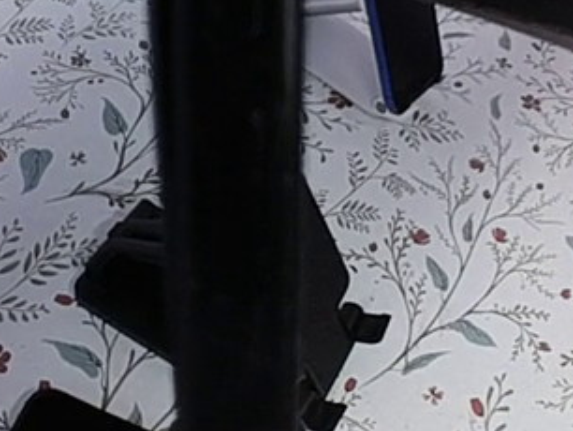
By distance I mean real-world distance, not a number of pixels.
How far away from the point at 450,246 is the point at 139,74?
0.754 ft

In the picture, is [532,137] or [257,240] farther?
[532,137]

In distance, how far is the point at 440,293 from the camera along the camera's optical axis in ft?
1.18

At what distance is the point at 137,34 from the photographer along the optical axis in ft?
1.42

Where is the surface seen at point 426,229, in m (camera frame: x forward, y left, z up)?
(0.383, -0.085, -0.010)

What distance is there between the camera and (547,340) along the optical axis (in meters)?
0.35

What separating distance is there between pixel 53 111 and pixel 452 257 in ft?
0.86

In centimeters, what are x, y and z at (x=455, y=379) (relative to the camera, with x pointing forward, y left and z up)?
(32.8, -9.0, -8.9)

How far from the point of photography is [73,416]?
0.27 meters

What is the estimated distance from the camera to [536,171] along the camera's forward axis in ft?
1.42

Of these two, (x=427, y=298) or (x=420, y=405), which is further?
(x=427, y=298)

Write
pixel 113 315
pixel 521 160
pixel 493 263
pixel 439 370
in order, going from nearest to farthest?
pixel 113 315, pixel 439 370, pixel 493 263, pixel 521 160

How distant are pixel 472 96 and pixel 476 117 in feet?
0.07

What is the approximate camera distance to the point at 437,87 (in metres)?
0.46

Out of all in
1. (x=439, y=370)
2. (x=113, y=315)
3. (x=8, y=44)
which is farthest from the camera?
(x=8, y=44)

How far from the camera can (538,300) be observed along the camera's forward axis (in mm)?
368

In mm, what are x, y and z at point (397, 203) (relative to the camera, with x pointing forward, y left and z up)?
(391, -69, 7)

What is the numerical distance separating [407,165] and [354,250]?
80mm

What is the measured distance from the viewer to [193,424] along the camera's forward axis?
0.153 feet

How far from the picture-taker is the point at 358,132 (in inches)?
16.52

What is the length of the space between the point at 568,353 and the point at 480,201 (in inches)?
4.50

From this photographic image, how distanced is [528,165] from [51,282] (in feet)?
1.06
